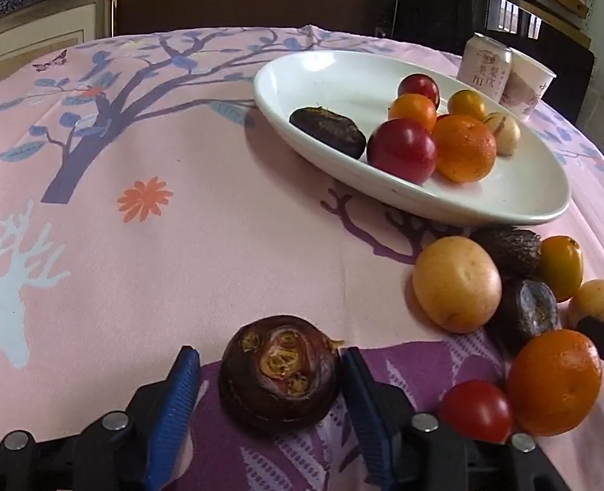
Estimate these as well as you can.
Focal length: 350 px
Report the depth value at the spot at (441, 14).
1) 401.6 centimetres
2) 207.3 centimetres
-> 2
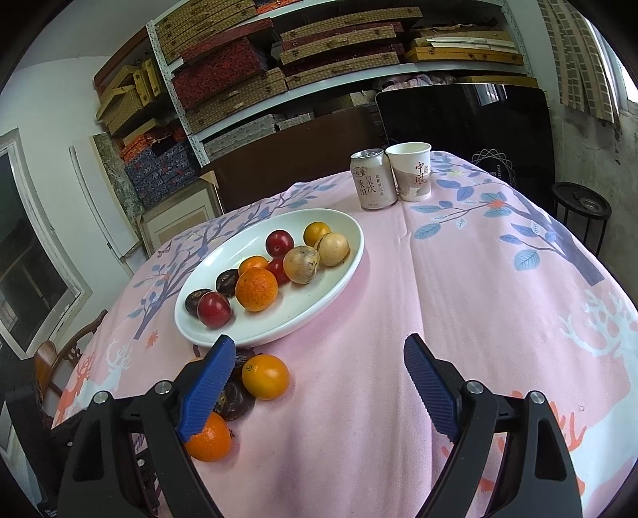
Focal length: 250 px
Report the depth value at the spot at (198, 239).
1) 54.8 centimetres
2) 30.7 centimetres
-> 1
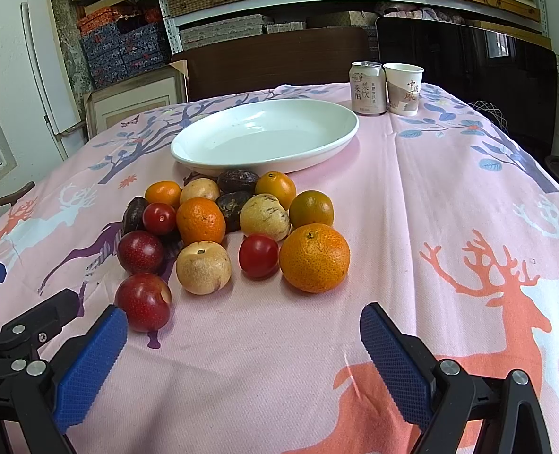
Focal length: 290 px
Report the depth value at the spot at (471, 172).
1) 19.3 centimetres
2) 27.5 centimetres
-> 2
